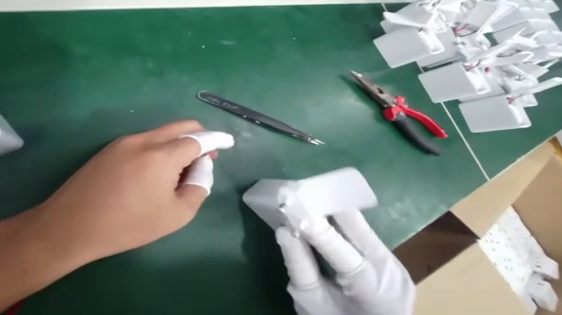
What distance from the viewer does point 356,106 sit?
0.33m

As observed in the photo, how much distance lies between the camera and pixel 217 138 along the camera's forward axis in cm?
20.3

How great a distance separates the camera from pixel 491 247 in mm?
914

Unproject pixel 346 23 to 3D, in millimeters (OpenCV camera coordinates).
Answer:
(84, -221, 346)

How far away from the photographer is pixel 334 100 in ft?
1.04

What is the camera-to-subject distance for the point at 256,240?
0.26 meters

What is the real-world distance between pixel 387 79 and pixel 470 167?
0.589ft

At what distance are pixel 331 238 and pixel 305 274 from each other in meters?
0.04

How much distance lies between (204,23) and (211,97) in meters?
0.10

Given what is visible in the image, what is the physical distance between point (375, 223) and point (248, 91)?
0.22 meters

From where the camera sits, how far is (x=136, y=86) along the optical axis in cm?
21.3

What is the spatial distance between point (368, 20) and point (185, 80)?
0.29 metres

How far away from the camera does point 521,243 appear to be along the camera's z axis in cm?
99.6

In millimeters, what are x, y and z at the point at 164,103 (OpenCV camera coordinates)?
(-93, -55, 222)

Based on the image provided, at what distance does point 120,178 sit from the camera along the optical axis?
0.497 feet

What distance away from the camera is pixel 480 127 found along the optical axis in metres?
0.45

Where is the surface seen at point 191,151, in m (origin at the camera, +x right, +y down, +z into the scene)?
(-0.053, -0.005, 0.175)
